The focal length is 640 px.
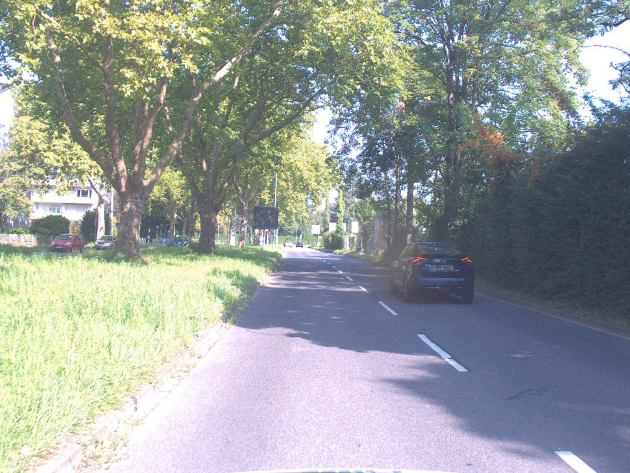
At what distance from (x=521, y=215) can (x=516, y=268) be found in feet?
5.94

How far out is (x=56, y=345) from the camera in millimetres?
5861

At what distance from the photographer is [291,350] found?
30.3 feet

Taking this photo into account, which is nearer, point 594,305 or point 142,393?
point 142,393

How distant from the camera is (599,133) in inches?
507

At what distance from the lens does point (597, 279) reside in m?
13.0

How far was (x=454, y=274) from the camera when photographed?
611 inches

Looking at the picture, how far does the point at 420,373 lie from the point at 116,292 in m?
5.29

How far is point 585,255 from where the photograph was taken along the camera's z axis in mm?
13857

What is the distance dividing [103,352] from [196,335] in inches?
119

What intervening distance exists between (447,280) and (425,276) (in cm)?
55

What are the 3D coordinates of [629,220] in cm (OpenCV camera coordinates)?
(583, -28, 1174)

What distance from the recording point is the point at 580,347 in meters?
9.96

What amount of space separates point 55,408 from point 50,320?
2.74 metres

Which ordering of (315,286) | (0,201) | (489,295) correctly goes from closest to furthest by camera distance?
(489,295) < (315,286) < (0,201)

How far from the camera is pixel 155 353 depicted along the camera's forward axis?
7.25 meters

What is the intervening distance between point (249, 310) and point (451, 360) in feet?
20.9

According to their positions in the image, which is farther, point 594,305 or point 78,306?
point 594,305

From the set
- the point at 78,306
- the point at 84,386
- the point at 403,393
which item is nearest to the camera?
the point at 84,386

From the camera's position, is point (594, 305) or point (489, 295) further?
point (489, 295)

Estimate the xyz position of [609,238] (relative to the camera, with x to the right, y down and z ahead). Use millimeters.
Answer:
(5907, 30, 12731)

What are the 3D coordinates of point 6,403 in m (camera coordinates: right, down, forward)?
(-2.14, 1.10, 4.43)

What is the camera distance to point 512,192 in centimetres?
1862
